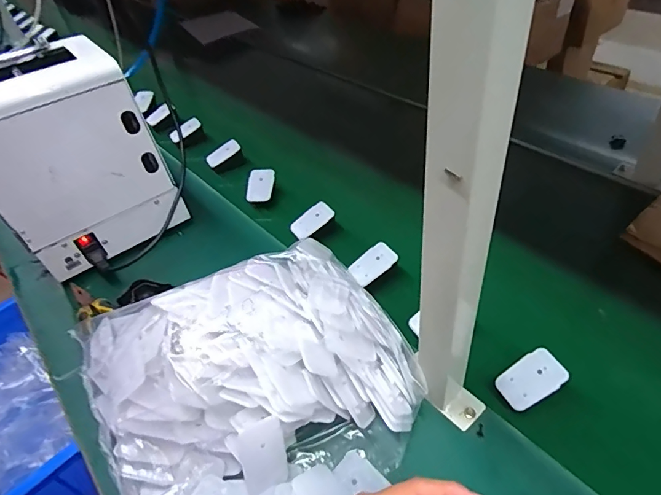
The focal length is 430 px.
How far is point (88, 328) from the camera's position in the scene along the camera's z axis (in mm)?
553

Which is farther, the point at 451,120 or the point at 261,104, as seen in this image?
the point at 261,104

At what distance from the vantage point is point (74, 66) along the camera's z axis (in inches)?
22.86

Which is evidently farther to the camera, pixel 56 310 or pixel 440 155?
pixel 56 310

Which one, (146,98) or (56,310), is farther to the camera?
(146,98)

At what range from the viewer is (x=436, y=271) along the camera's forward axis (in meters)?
0.340

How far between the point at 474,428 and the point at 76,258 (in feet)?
1.960

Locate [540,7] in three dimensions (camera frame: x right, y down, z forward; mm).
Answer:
(691, -789, 1377)

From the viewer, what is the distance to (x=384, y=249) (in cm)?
60.5

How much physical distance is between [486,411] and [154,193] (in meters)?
0.560

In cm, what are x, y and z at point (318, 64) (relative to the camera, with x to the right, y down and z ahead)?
(-4.1, -67.1, 159.2)

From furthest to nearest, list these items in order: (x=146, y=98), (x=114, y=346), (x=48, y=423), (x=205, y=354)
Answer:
(x=146, y=98)
(x=48, y=423)
(x=114, y=346)
(x=205, y=354)

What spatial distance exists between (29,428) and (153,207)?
39.4 centimetres

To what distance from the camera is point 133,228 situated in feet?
2.298

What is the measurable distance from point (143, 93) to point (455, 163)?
1037 millimetres

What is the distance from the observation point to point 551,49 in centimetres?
154.4

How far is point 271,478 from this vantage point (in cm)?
42.8

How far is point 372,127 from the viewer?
1789 mm

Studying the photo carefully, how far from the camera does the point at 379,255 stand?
0.602 metres

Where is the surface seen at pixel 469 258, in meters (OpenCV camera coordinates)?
(0.103, 0.008, 0.315)

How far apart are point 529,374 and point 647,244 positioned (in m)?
0.304

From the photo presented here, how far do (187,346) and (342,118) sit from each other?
1.448 metres

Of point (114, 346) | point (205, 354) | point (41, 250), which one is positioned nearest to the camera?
point (205, 354)
